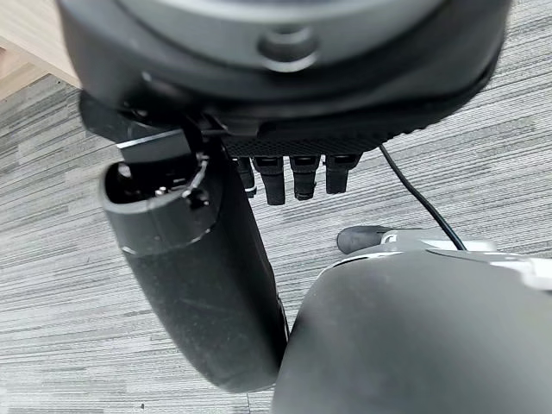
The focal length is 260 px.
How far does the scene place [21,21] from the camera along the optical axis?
0.381 metres

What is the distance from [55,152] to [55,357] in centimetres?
66.5

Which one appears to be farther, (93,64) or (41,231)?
(41,231)

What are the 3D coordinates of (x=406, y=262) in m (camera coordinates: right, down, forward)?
(0.065, 0.023, 0.130)

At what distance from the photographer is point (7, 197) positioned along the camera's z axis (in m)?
0.948

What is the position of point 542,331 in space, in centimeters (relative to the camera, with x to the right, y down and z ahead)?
(8.7, 3.8, 8.4)

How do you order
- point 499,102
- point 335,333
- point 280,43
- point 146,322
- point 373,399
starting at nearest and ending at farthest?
1. point 280,43
2. point 373,399
3. point 335,333
4. point 499,102
5. point 146,322

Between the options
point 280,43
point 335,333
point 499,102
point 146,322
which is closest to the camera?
point 280,43

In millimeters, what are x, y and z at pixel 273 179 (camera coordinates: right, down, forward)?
(-1, -20, 147)

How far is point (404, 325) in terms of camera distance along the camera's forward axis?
96 mm

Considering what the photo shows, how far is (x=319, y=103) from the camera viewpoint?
5.3 centimetres

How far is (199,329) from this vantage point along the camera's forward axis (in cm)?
7.7

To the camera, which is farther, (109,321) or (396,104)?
(109,321)

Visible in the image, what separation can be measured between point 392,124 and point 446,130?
59.1cm

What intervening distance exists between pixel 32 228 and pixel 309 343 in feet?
3.803

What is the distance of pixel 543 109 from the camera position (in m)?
0.489

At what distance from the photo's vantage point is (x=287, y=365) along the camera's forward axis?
0.090 m

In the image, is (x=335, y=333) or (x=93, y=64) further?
(x=335, y=333)

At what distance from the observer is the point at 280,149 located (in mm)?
79

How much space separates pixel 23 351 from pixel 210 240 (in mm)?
1278

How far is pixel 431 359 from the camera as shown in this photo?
0.270 ft

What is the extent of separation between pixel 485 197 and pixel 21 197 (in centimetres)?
137.1

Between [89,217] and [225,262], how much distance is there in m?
0.913
